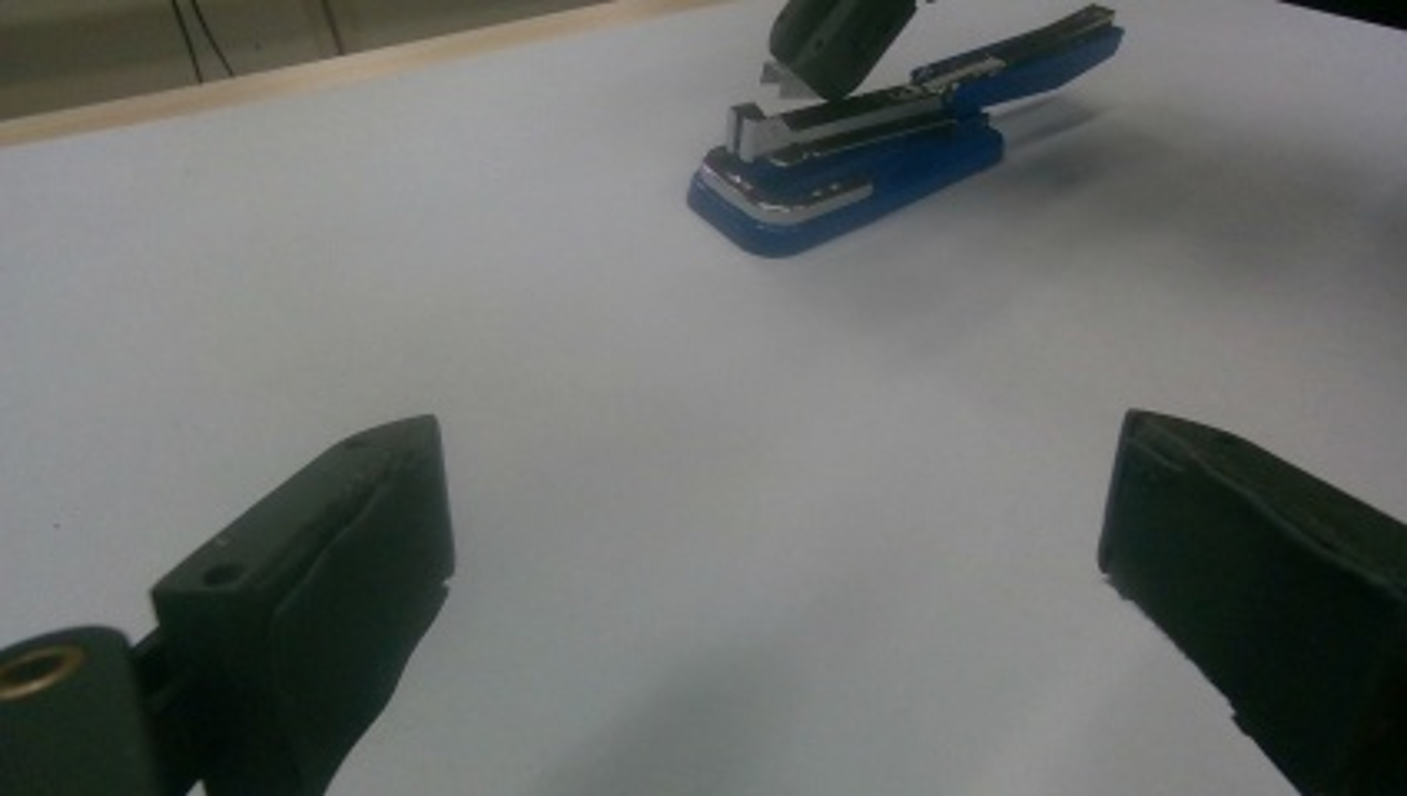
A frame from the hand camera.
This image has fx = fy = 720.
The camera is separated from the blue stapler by 253 millimetres.
